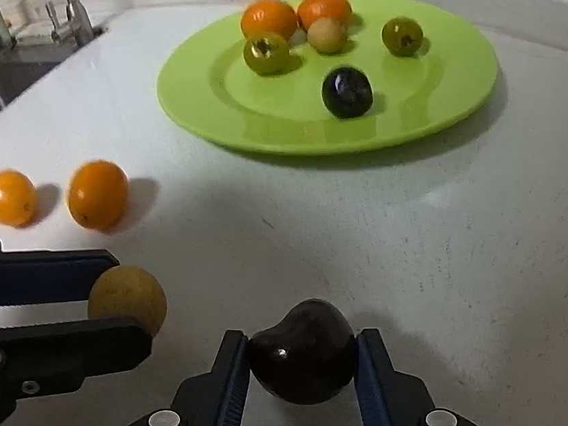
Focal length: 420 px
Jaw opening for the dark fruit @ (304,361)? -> About 2.9 centimeters.
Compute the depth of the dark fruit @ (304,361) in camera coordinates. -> About 10.7 centimeters.
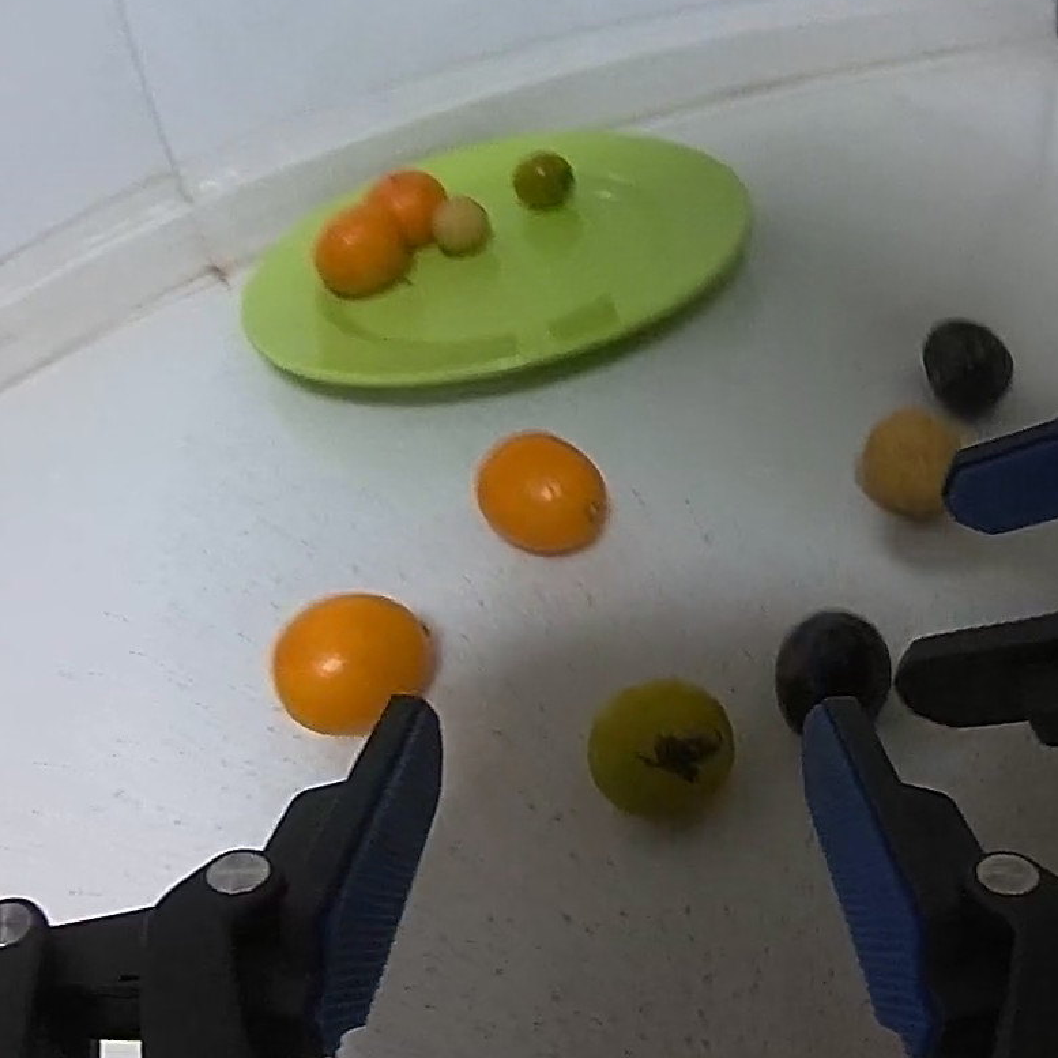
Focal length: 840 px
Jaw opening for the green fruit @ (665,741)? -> About 2.8 centimeters.
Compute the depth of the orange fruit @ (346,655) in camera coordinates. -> About 17.6 centimeters.
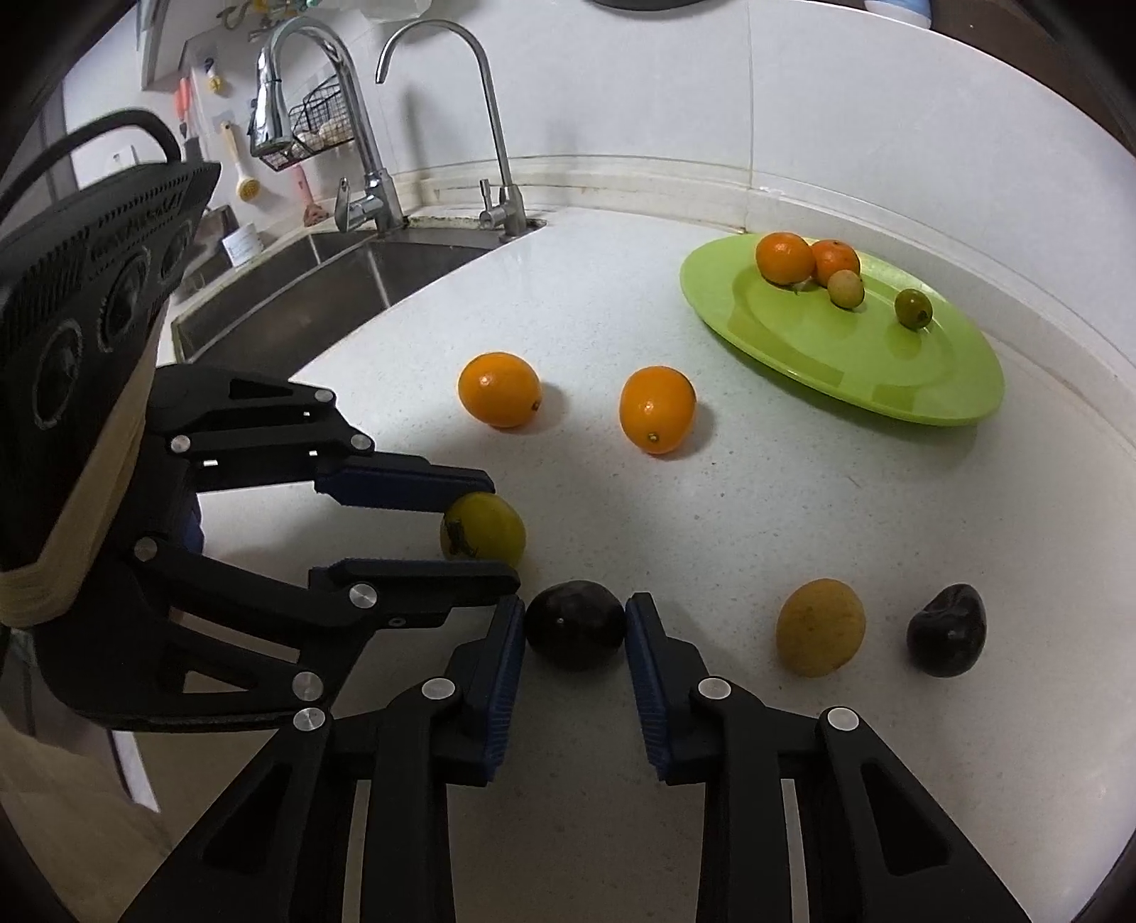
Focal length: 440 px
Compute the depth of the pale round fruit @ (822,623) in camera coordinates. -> About 10.0 centimeters.
